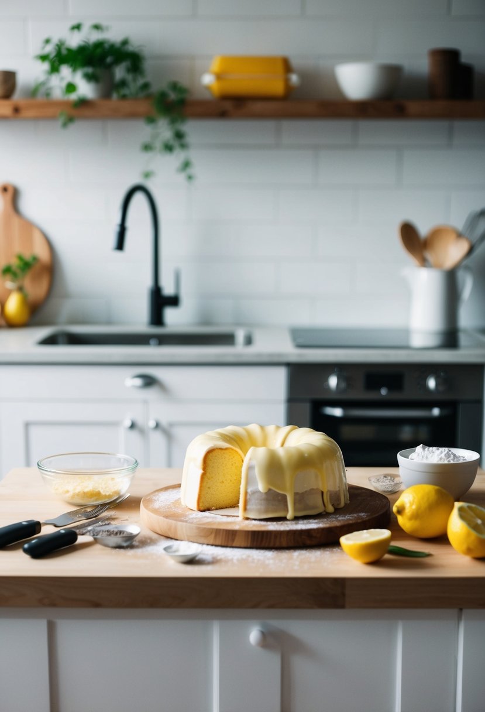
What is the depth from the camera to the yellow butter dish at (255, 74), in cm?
295.5
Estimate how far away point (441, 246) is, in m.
3.096
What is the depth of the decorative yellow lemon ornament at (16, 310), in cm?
323.0
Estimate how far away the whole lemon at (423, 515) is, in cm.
126.0
